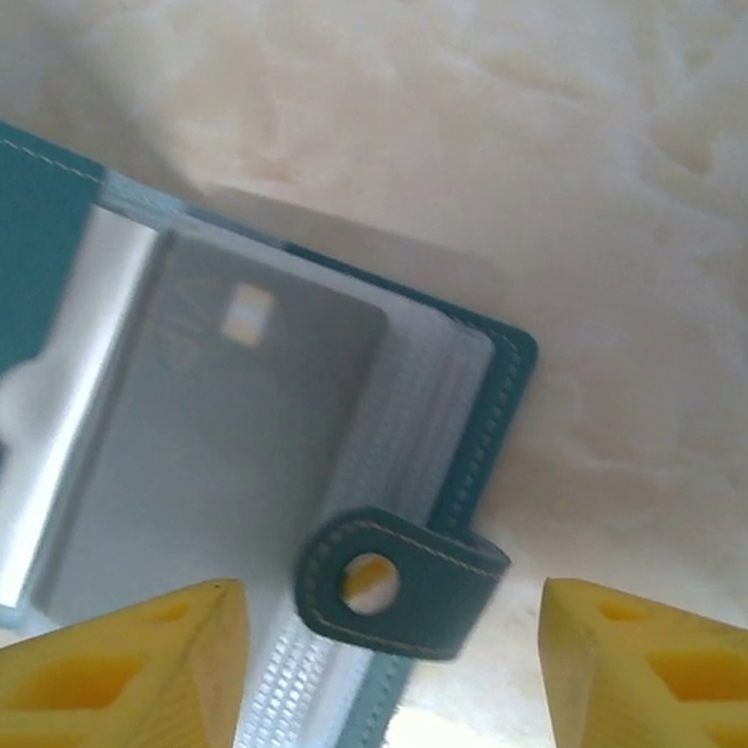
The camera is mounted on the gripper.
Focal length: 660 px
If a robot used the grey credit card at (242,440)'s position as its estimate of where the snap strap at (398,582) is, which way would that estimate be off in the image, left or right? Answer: Left
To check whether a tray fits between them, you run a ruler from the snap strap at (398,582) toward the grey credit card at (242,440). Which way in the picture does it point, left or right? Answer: Left
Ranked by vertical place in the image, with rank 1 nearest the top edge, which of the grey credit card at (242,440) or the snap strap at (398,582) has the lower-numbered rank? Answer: The grey credit card
